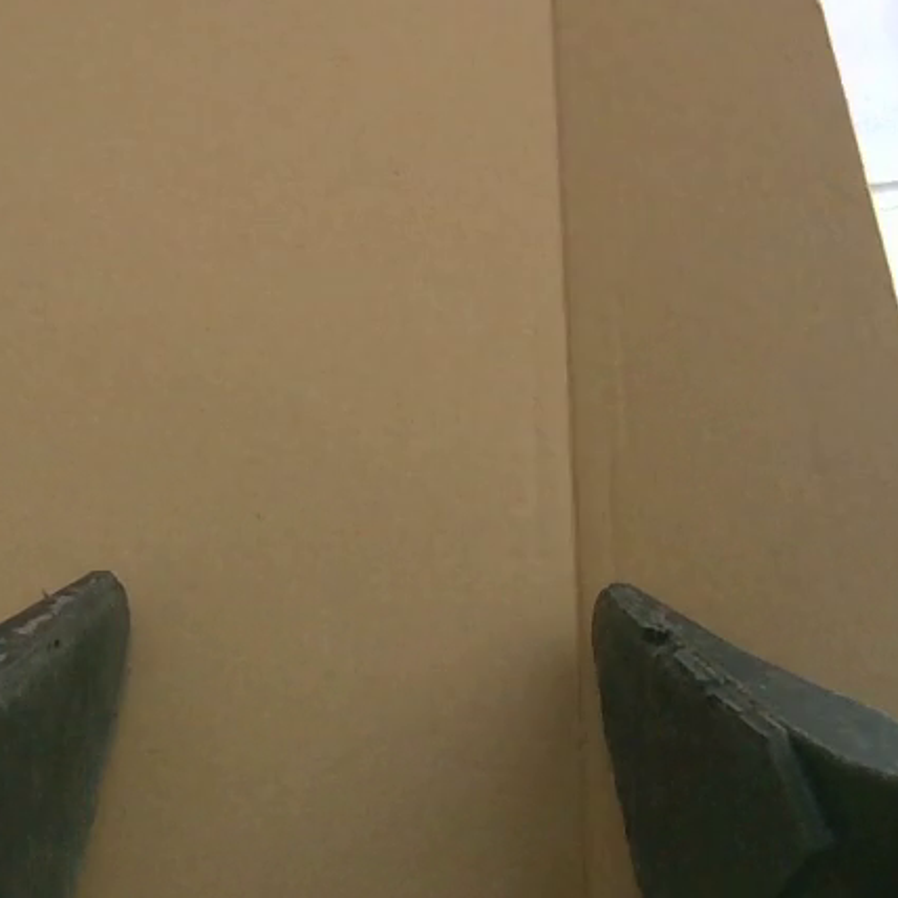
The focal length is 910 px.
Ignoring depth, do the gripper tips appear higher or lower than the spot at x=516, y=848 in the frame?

higher

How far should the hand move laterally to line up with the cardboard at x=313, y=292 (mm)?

10 millimeters left

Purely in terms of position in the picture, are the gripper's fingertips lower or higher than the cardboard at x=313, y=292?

lower

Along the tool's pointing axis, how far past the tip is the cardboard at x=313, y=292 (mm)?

70 millimeters

